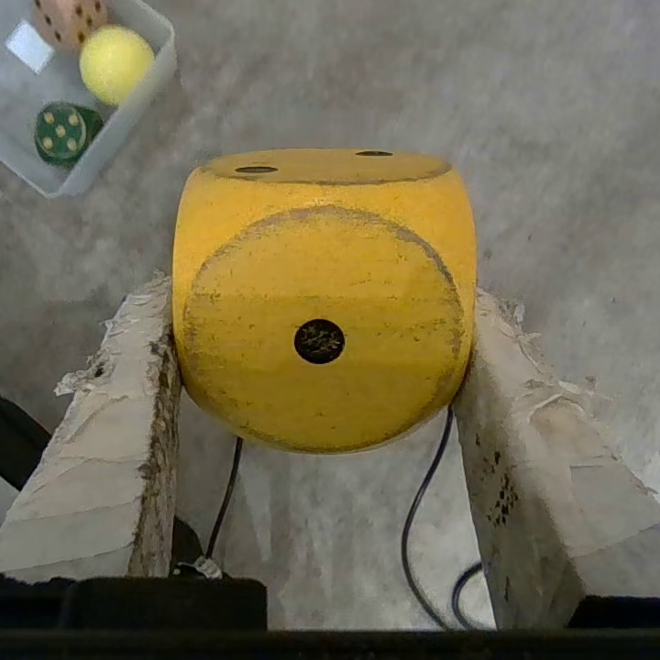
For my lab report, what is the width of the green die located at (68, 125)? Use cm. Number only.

5.0

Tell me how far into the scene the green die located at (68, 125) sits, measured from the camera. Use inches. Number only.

20.5

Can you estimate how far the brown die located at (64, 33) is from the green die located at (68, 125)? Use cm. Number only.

7.9

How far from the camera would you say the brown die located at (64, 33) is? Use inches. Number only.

20.3

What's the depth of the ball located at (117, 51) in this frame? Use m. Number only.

0.507

